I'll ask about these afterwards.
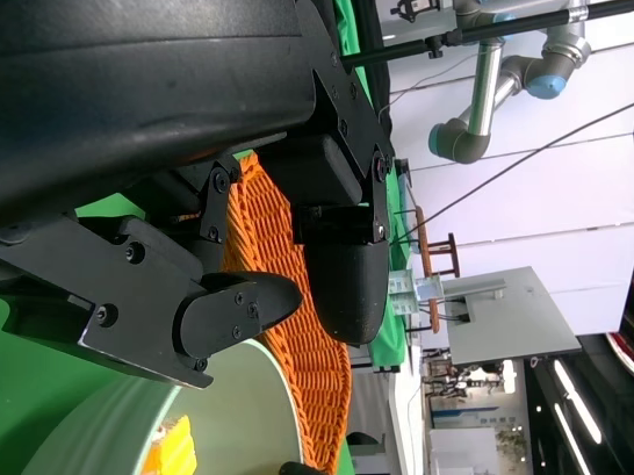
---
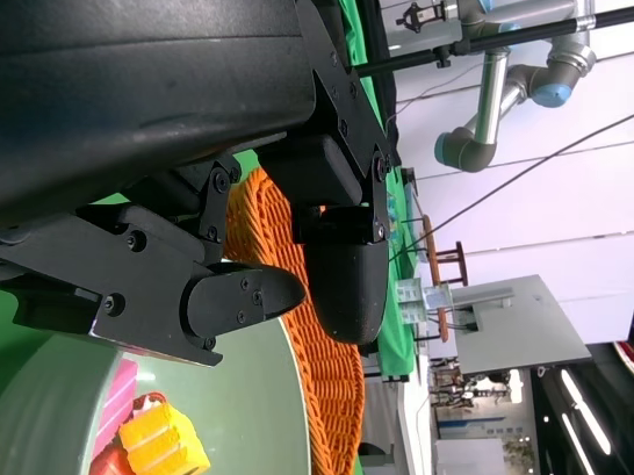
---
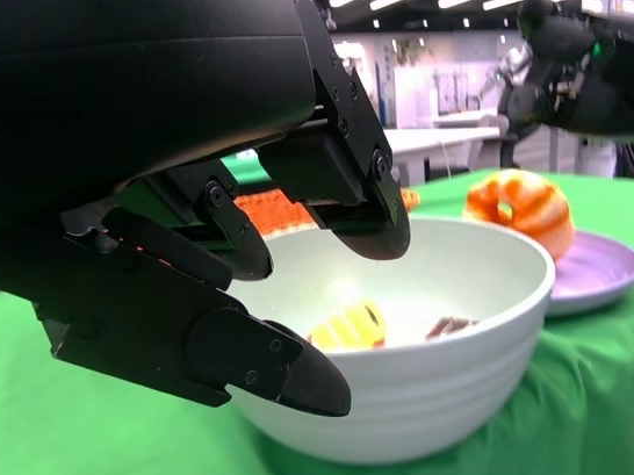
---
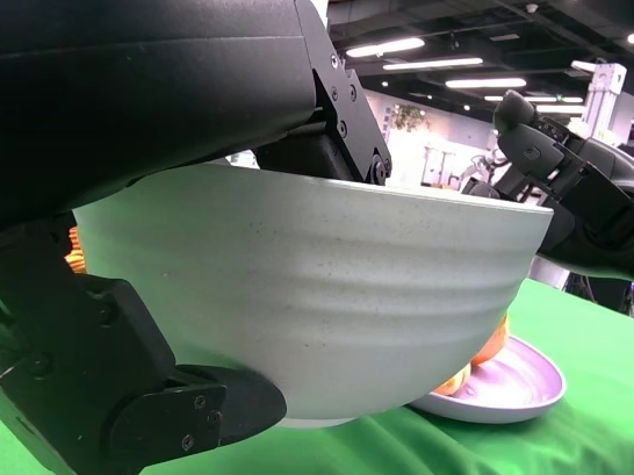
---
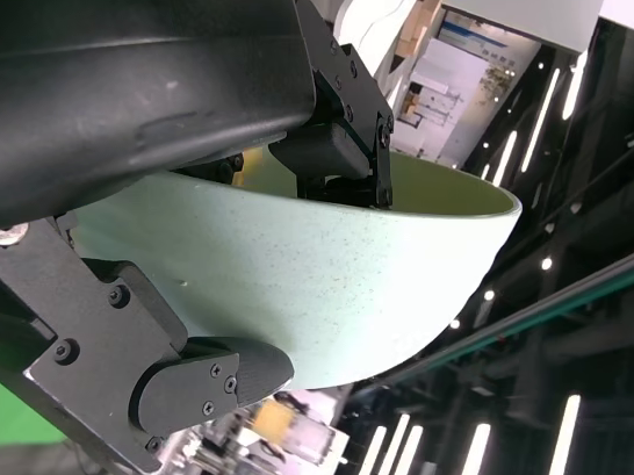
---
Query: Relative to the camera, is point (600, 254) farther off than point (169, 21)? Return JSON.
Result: {"result": true}
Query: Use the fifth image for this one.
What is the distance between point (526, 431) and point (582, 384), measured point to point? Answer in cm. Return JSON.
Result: {"result_cm": 82}
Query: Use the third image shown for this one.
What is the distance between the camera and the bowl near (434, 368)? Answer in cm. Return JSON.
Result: {"result_cm": 17}
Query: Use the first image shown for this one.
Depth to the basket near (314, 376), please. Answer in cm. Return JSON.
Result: {"result_cm": 51}
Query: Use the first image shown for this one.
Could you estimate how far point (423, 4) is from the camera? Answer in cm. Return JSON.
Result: {"result_cm": 133}
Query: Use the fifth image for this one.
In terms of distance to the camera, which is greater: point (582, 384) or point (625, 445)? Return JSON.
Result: {"result": "point (582, 384)"}
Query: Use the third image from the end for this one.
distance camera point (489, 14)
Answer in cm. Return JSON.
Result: {"result_cm": 555}
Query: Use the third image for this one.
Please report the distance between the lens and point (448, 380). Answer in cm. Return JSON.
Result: {"result_cm": 17}
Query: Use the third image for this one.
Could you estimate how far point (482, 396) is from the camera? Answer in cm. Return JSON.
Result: {"result_cm": 19}
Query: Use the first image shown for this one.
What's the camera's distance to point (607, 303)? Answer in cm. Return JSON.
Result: {"result_cm": 210}
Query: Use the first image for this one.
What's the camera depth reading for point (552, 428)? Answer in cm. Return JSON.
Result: {"result_cm": 496}
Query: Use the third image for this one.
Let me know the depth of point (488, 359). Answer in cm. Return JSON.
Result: {"result_cm": 18}
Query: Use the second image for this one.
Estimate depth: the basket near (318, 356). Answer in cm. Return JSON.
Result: {"result_cm": 51}
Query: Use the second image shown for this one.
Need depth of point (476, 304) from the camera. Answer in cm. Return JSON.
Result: {"result_cm": 154}
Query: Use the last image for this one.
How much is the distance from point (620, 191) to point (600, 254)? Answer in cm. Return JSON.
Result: {"result_cm": 74}
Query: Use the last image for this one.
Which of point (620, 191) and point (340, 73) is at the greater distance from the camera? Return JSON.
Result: {"result": "point (620, 191)"}
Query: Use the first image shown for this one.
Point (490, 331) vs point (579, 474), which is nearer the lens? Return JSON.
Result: {"result": "point (490, 331)"}
